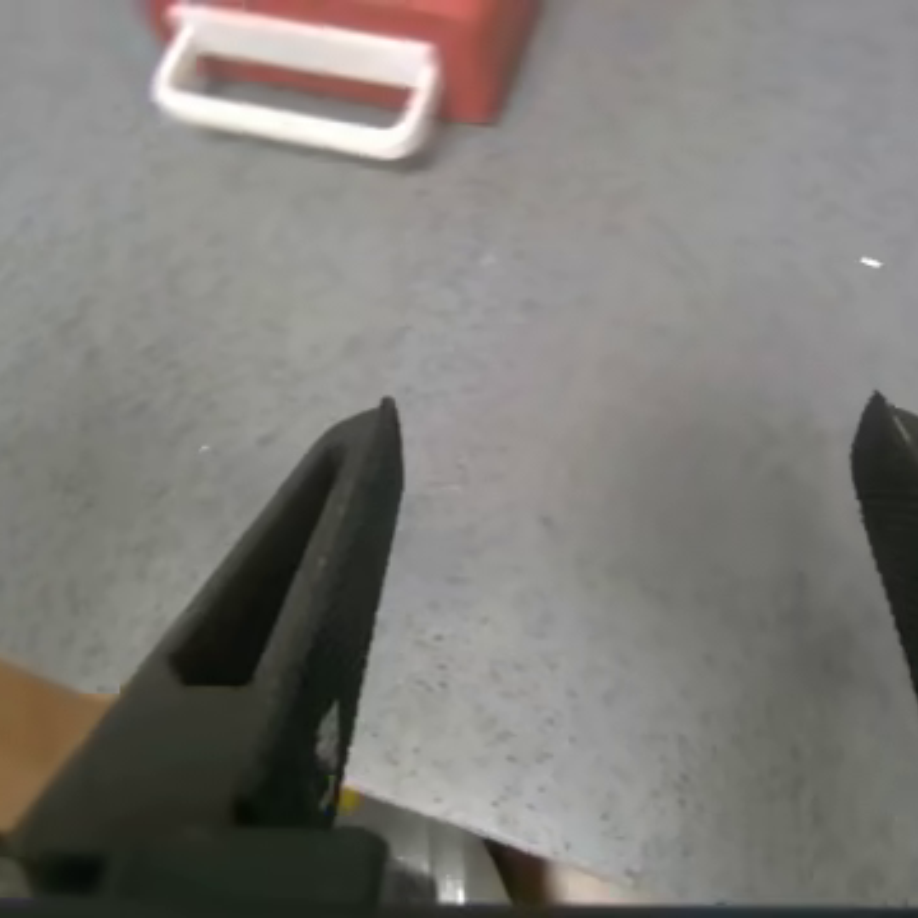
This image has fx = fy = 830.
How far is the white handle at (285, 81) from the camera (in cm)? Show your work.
Actual size ≈ 15.4 cm
Endpoints: (163, 61), (437, 107)
Size in the image = sqrt((437 - 163)^2 + (107 - 61)^2) = 278 px
Distance = focal length * actual size / size in the image = 830 * 15.4 / 278 = 46.0 cm
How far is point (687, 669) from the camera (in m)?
0.376
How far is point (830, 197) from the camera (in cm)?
44.5
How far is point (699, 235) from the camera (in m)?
0.443
